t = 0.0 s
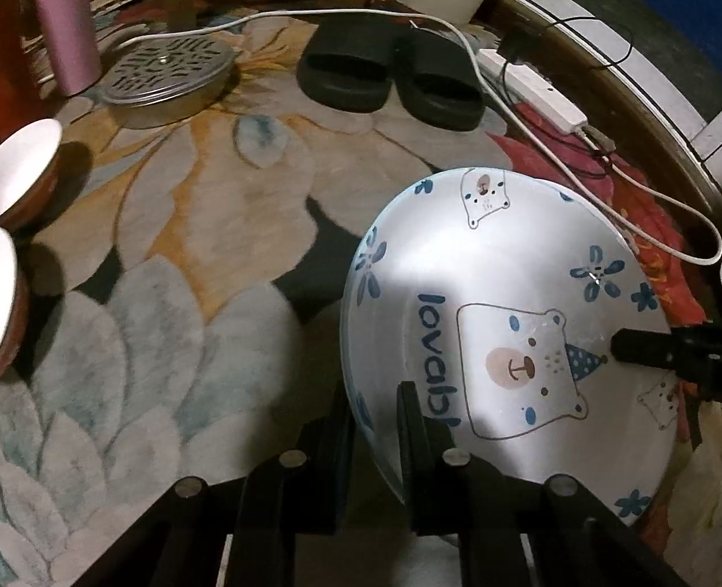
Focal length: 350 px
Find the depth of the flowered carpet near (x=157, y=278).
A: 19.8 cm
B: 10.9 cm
A
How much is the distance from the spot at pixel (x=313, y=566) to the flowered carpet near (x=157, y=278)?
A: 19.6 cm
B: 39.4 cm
A
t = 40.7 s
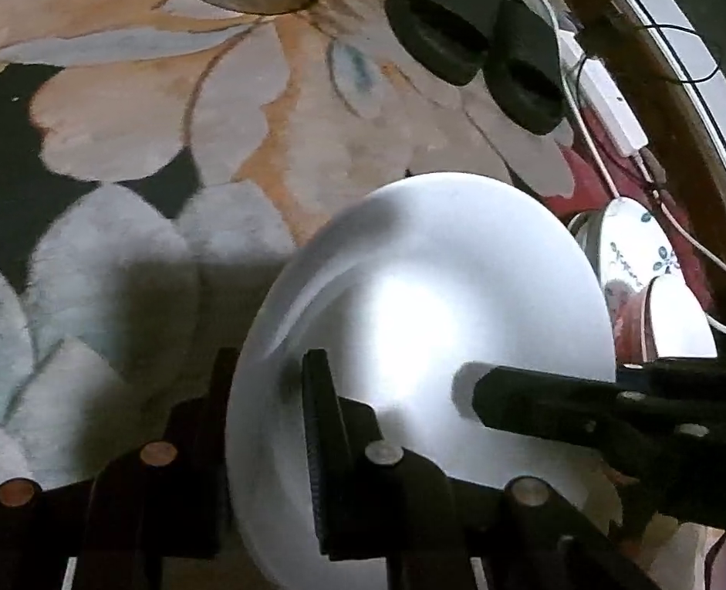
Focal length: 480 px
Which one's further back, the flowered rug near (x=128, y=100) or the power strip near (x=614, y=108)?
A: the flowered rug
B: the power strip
B
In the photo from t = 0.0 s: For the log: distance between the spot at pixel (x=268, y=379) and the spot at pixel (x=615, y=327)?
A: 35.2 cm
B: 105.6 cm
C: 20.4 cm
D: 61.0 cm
C
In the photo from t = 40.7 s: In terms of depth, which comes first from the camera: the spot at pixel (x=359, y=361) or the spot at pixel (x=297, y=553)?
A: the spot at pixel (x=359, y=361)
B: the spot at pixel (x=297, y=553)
B
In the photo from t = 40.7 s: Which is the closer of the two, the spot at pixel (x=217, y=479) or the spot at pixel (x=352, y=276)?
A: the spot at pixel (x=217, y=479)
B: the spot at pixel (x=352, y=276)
A
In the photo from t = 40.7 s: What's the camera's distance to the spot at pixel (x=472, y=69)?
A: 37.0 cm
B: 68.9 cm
A
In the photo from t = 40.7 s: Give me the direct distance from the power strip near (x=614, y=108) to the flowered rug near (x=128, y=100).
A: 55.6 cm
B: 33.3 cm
A
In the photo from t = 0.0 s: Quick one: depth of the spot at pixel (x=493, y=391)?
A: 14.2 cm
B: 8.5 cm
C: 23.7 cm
A
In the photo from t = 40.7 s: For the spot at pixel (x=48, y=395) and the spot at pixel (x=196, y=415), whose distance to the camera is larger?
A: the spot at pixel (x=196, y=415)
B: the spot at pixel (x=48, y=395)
B
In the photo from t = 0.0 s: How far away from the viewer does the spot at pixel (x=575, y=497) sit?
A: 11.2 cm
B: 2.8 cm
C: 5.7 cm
C
